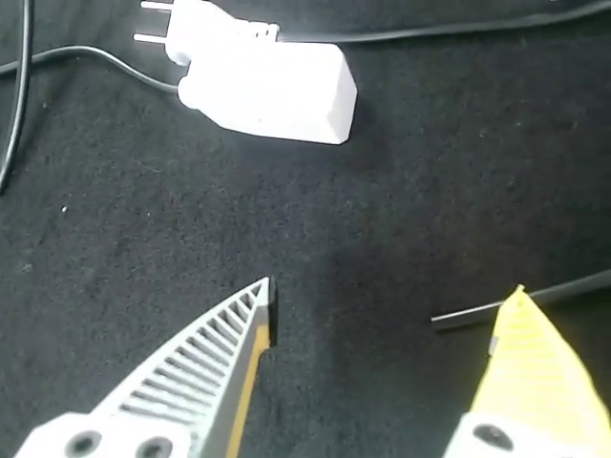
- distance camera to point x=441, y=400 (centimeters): 15
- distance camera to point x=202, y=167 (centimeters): 20
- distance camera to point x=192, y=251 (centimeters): 19
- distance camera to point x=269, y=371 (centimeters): 17
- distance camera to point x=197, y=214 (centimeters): 19
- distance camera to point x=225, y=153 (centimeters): 19
